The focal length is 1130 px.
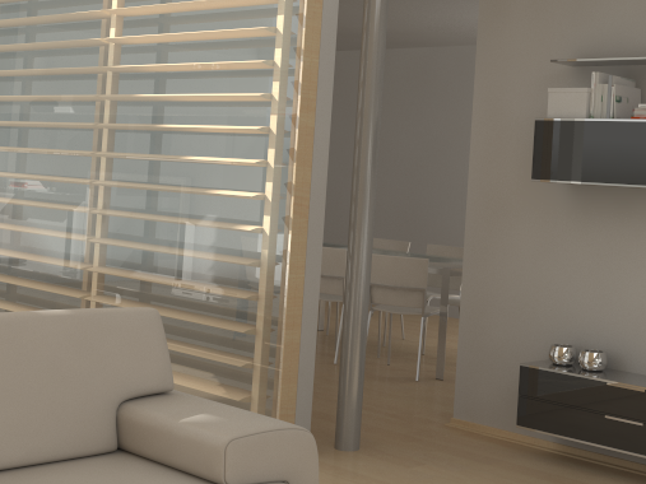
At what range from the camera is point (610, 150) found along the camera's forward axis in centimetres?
512

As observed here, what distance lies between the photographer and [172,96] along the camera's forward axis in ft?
15.5

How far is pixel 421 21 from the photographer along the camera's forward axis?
9.58 metres

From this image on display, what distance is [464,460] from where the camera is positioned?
545cm

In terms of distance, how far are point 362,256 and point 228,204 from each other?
2.69 feet

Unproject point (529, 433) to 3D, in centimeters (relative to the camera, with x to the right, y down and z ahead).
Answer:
(106, 99, 583)

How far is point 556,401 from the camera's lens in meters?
5.35

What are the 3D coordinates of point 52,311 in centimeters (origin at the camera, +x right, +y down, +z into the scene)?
(-82, 21, 358)

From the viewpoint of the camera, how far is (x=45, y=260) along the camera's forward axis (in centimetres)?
440

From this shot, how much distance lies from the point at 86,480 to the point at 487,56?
11.7 feet

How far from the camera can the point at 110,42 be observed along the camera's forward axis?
450 centimetres

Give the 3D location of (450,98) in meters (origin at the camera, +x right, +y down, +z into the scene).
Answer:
(1.27, -1.43, 11.19)

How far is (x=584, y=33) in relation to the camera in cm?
557

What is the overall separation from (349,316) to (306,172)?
2.47 ft

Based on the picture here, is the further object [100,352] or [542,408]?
[542,408]

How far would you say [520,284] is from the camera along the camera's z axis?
5875 mm

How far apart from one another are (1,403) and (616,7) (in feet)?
11.6

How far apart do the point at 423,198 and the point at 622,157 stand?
6.39 metres

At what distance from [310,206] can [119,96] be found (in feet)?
3.71

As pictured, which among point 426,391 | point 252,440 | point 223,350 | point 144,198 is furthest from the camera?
point 426,391

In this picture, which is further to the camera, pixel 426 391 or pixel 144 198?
pixel 426 391

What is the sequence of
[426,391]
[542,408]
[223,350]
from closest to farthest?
[223,350]
[542,408]
[426,391]

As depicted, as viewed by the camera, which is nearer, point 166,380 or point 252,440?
point 252,440
